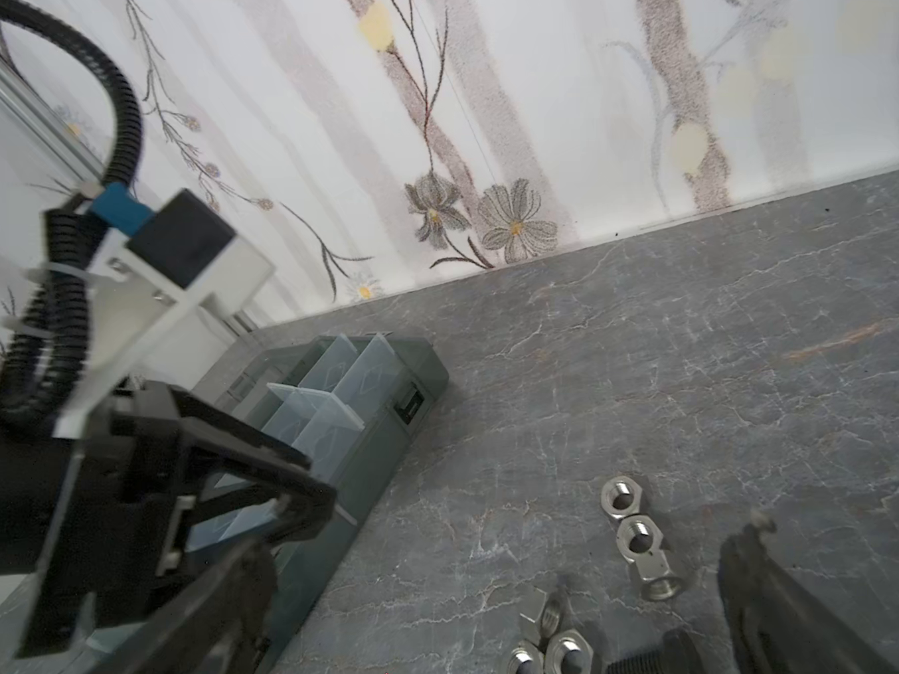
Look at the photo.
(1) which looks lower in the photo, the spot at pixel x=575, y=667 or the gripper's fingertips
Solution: The spot at pixel x=575, y=667
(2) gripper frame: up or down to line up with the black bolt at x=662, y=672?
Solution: Down
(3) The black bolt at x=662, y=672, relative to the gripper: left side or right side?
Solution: Right
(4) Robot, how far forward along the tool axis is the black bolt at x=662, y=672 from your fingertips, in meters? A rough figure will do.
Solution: About 0.05 meters
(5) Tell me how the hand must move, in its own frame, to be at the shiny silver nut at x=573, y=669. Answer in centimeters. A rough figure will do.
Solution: 4 centimeters right, 16 centimeters down, 7 centimeters forward
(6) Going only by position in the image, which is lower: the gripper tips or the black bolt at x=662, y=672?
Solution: The black bolt at x=662, y=672
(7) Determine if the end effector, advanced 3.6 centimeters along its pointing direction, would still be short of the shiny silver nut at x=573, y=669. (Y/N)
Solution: Y
